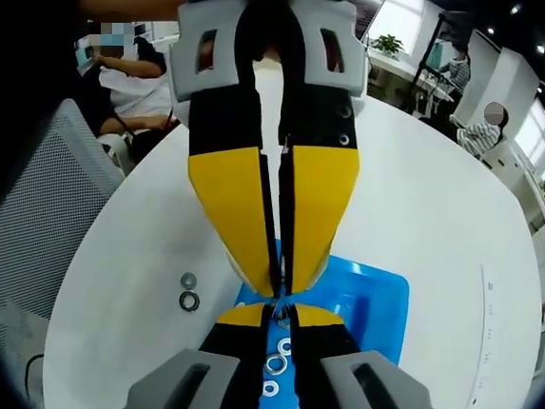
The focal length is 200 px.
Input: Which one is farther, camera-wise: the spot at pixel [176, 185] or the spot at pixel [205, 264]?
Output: the spot at pixel [176, 185]
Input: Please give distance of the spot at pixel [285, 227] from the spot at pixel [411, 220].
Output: ~0.246 meters
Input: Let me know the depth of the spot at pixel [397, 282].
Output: ~0.125 meters
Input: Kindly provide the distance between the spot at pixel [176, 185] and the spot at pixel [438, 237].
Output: ~0.361 meters
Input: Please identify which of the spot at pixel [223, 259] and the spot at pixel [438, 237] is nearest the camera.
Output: the spot at pixel [223, 259]
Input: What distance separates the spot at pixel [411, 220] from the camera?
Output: ~0.225 meters
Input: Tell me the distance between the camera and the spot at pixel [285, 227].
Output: ~0.062 meters
